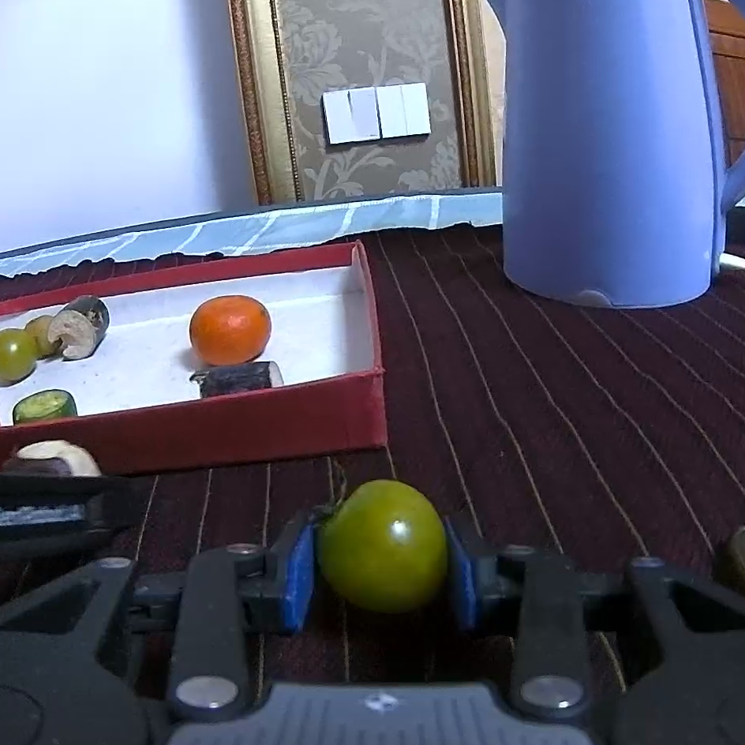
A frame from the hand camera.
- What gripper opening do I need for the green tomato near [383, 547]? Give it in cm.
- Probably around 2.9cm.
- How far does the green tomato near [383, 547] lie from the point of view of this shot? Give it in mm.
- Maybe 121mm.
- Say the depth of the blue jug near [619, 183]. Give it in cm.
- Roughly 30.0cm.
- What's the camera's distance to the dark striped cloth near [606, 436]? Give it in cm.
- About 21.3cm.
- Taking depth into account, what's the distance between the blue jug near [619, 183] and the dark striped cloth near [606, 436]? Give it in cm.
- My estimate is 16.5cm.
